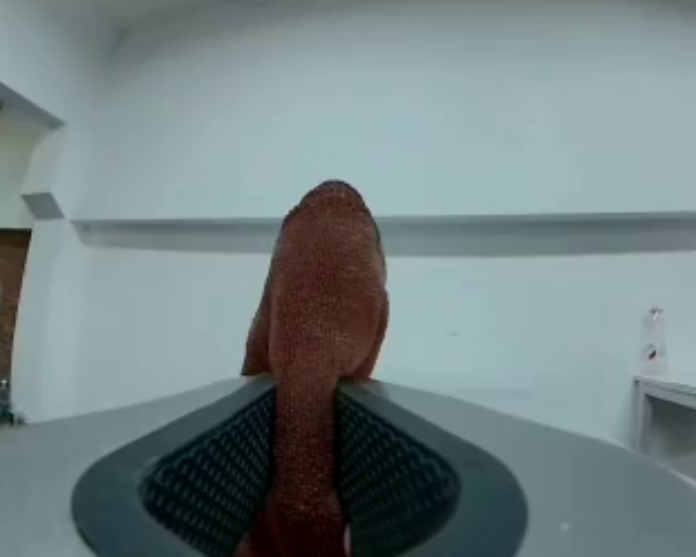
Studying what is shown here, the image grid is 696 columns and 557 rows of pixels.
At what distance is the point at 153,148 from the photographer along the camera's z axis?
1602mm

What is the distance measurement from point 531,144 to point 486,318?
2.506 feet

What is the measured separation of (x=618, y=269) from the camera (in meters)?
1.312

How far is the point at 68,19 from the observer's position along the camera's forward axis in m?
1.335

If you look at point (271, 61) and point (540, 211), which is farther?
point (271, 61)

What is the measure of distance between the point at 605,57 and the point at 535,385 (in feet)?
5.210

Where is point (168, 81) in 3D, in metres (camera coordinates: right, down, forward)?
(-1.085, -1.166, 1.640)

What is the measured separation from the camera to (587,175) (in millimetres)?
1234

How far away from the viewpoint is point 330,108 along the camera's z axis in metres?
1.446

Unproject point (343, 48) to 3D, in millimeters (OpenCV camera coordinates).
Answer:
(-5, -1168, 1467)

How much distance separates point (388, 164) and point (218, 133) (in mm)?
895

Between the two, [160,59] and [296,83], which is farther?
[160,59]

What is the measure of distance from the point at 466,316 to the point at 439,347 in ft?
0.564

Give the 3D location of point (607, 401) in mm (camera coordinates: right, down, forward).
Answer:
(1104, 561, 1271)

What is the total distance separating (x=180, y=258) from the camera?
1.658 meters

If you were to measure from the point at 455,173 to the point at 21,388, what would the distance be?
2.689 m

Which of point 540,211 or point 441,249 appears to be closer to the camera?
point 540,211

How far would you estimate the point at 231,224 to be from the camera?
5.254 ft

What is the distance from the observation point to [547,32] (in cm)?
129.7

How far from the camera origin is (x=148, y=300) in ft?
5.450

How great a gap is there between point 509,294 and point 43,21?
2983mm
